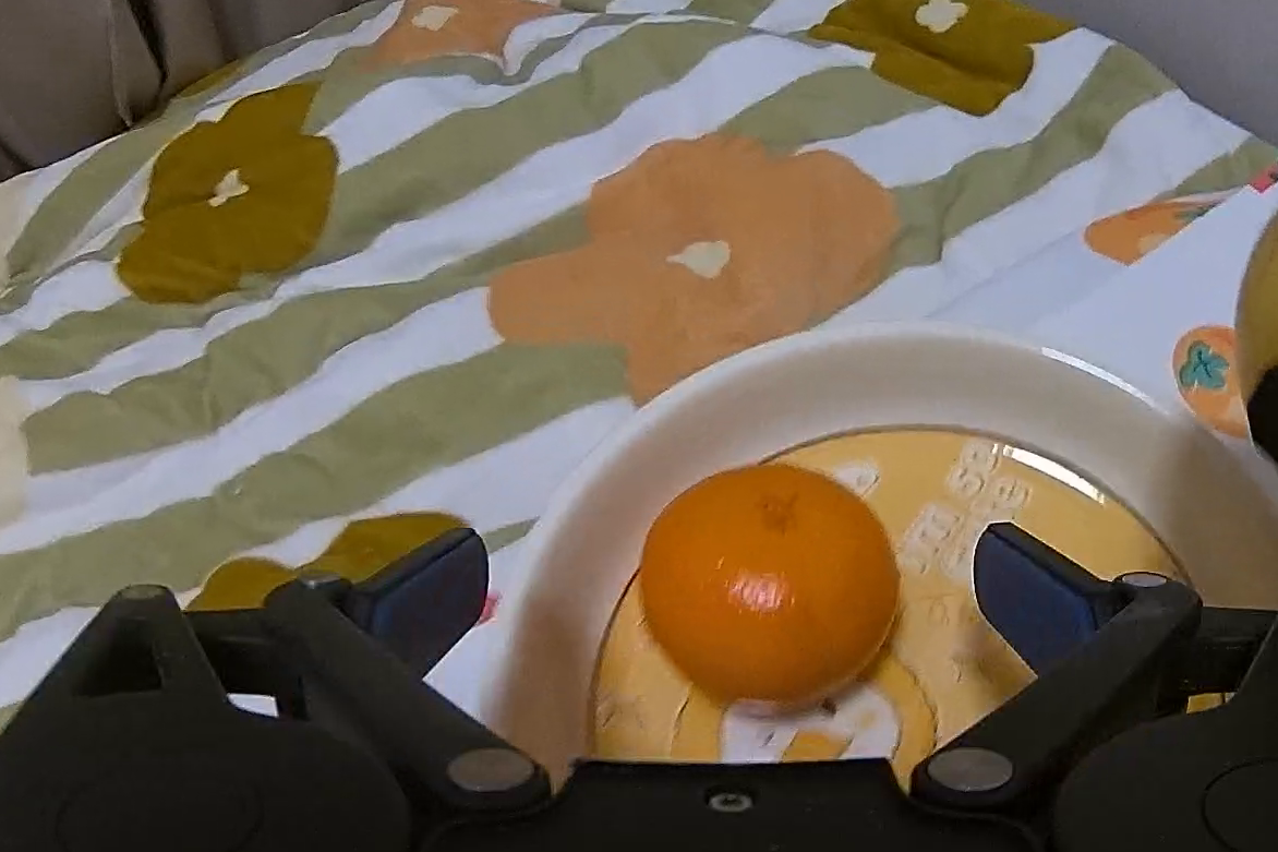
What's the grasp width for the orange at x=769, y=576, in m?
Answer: Looks like 0.058m.
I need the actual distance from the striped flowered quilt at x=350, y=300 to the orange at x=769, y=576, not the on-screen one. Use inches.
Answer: It's about 20.0in.
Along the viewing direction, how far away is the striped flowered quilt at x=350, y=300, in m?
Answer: Roughly 0.570m from the viewpoint.
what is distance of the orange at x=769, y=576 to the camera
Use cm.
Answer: It's 16.8cm away.
